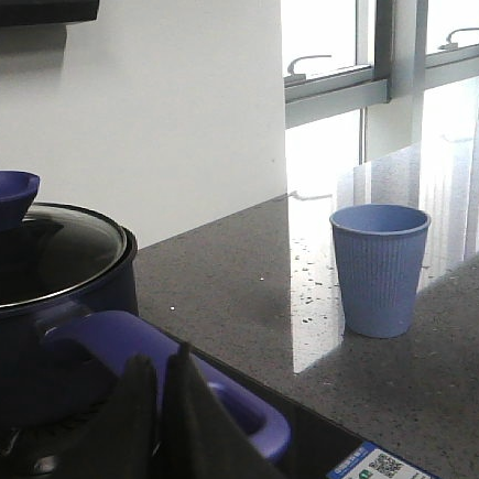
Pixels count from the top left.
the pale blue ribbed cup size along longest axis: 123mm.
